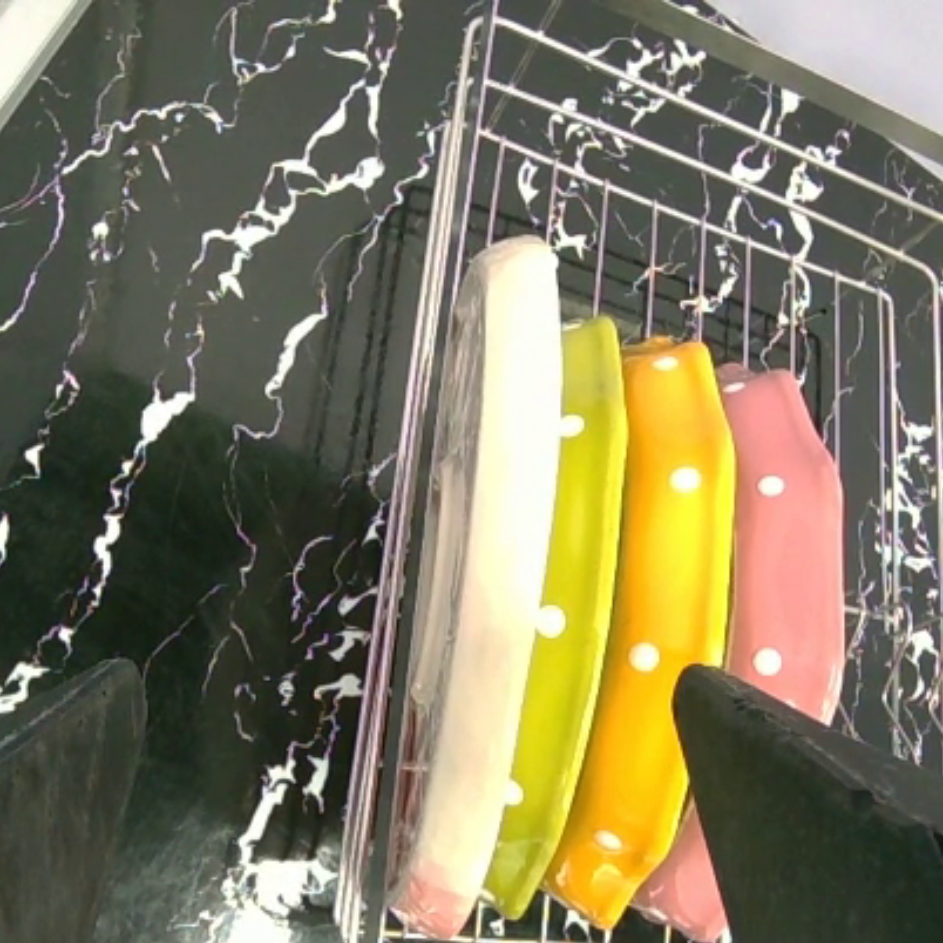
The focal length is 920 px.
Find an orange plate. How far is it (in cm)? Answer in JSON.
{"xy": [683, 475], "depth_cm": 23.0}
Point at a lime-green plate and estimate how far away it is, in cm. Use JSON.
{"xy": [594, 423], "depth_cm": 22.4}
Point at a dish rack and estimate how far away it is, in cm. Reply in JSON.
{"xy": [709, 228], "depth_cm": 50.8}
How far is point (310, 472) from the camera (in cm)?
39.8
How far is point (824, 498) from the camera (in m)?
0.24
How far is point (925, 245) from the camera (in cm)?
58.2
